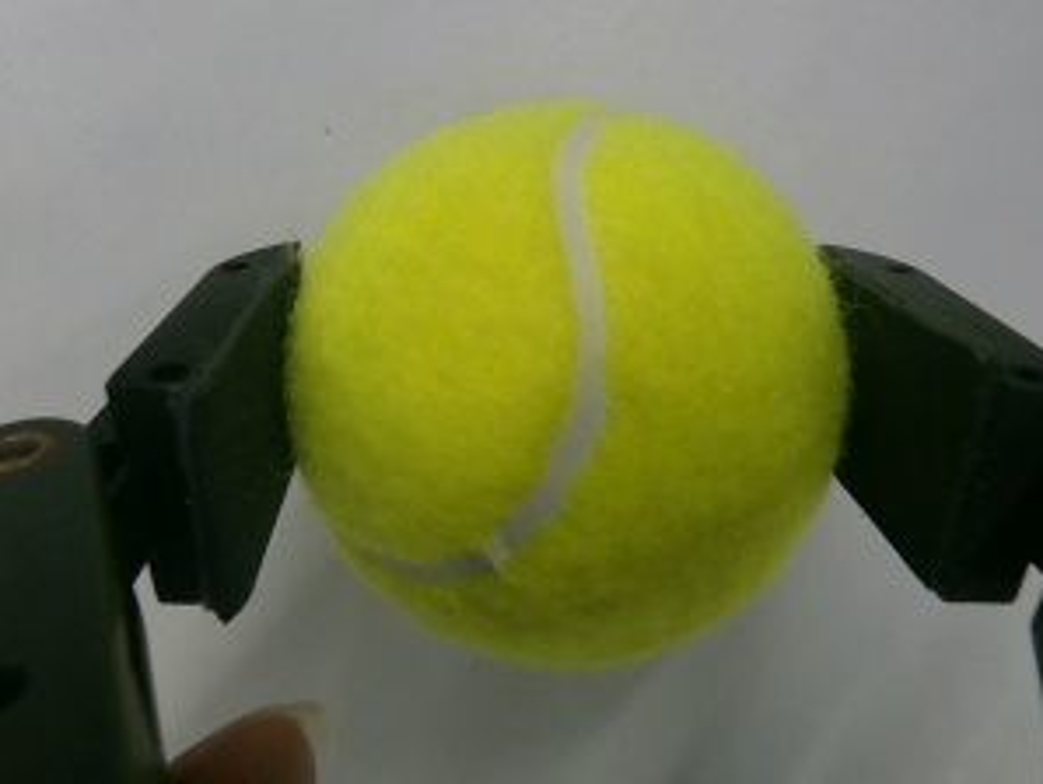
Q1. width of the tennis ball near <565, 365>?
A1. approx. 0.068m

